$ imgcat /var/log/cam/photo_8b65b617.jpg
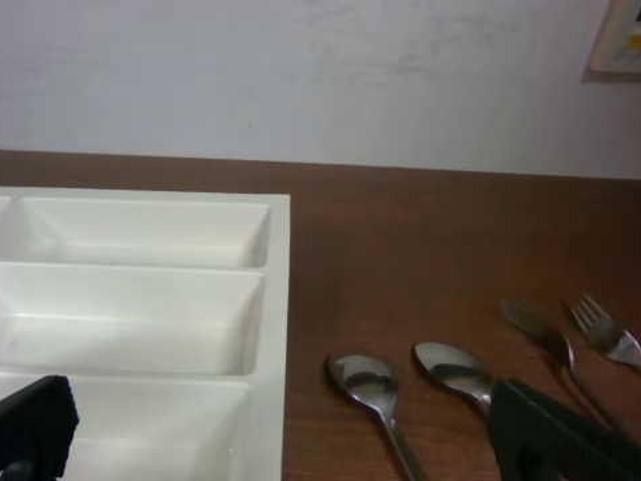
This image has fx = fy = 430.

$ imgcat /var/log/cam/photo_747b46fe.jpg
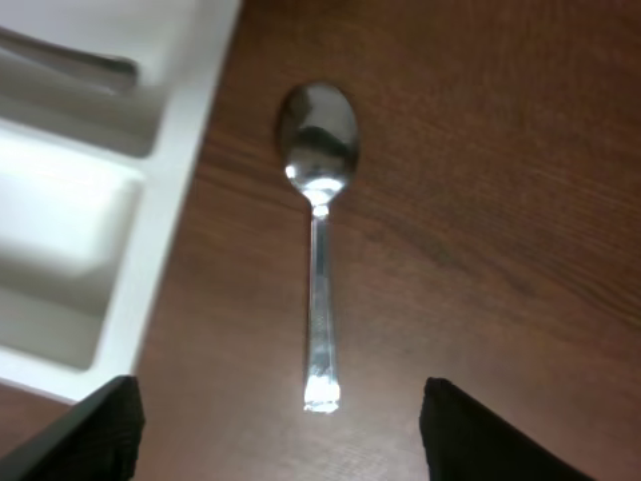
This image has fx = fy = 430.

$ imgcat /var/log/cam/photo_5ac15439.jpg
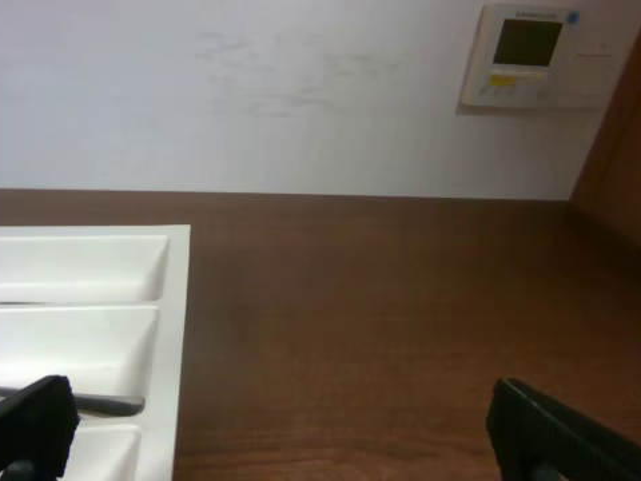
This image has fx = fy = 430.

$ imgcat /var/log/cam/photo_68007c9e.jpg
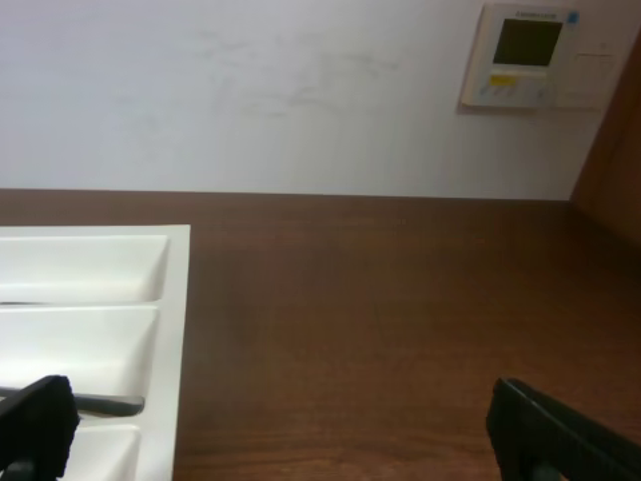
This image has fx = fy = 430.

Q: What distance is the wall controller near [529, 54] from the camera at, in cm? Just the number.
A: 58.8
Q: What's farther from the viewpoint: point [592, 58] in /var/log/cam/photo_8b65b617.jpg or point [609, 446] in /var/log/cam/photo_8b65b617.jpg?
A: point [592, 58] in /var/log/cam/photo_8b65b617.jpg
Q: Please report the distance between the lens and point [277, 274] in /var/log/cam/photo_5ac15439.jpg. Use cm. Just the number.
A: 44.8
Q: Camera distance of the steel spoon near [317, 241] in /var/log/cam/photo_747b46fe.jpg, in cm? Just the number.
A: 24.8
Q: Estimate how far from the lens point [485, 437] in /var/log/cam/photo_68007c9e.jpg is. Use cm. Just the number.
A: 30.6
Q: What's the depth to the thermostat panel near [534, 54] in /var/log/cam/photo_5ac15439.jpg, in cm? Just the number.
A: 58.9
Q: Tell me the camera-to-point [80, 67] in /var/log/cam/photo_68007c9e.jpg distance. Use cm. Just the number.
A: 50.0
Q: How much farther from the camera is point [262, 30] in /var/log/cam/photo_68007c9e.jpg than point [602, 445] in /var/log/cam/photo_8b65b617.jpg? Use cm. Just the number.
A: 45.6
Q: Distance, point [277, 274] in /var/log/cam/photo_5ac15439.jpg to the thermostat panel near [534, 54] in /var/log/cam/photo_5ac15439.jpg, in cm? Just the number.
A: 44.8
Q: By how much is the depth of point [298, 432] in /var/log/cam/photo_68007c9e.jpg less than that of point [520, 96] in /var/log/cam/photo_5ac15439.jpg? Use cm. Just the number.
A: 32.9
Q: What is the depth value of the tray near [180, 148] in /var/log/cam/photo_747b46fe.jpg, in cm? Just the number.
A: 18.8
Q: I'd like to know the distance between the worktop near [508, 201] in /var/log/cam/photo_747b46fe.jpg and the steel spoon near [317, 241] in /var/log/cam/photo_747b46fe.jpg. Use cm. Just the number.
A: 11.1
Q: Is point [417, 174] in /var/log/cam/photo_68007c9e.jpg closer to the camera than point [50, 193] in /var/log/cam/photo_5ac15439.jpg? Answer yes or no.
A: No
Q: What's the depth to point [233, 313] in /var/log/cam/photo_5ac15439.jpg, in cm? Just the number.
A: 38.4
